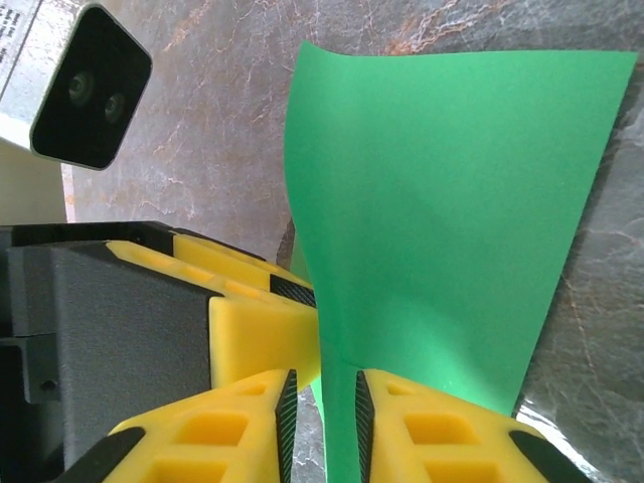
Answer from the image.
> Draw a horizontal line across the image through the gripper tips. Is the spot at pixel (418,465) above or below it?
below
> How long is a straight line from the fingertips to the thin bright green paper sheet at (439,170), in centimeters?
roughly 6.2 cm
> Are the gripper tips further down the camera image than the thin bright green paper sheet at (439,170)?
yes
